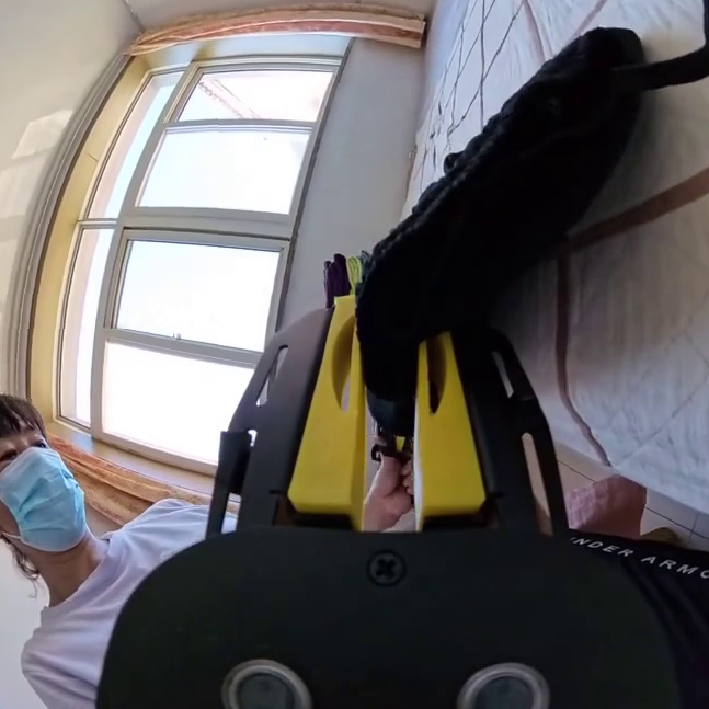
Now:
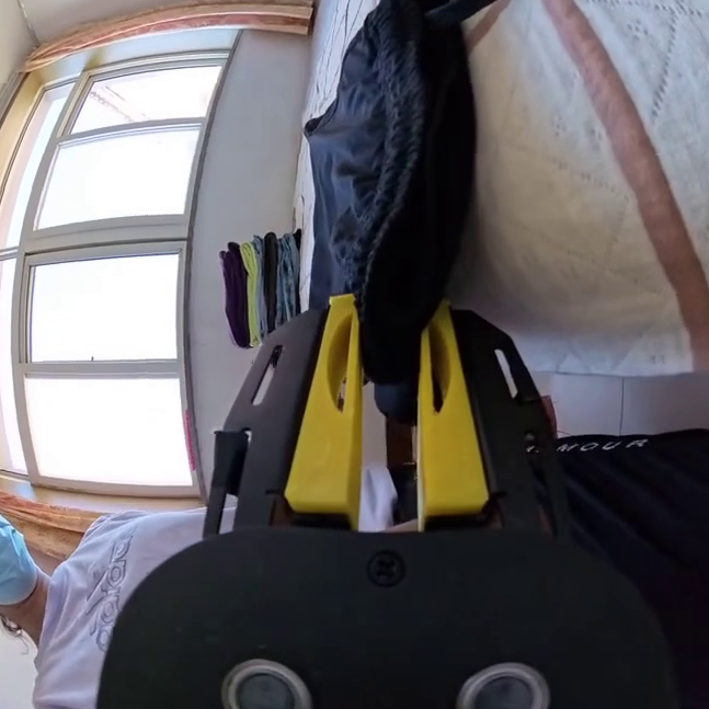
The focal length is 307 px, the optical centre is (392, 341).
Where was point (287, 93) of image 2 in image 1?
[400, 108]
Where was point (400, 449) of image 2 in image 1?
hidden
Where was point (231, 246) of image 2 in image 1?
[338, 257]
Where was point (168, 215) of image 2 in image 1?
[272, 213]
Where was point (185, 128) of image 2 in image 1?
[295, 131]
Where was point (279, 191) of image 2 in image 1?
[387, 206]
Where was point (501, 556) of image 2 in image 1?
on the gripper
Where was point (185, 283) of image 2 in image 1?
[284, 282]
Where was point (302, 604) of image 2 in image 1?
on the gripper
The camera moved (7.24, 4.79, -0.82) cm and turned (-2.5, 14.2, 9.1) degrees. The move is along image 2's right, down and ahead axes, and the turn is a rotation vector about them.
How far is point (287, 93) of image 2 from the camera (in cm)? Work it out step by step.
Match in image 1: (400, 108)
Lens distortion: too large to triangulate
Depth by eye ≈ 130.9 cm
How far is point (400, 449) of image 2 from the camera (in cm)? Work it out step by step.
Match in image 1: hidden, so can't triangulate
Depth by eye ≈ 157.0 cm
